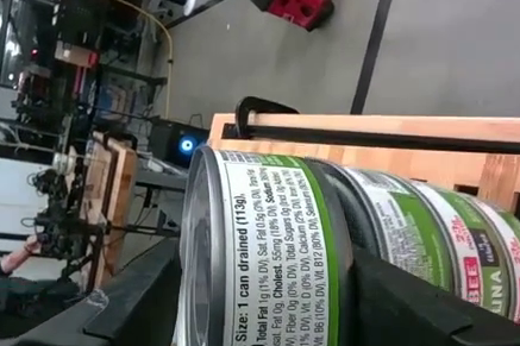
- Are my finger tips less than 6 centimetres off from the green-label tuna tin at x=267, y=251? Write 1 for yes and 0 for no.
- 1
